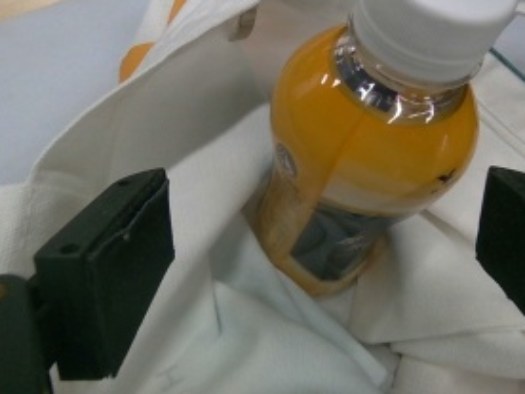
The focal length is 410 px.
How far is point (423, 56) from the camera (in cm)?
8.3
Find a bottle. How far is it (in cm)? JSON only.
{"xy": [375, 113], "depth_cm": 9.8}
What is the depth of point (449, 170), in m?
0.11
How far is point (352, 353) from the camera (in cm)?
17.5
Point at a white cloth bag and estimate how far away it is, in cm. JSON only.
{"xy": [423, 332], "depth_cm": 16.6}
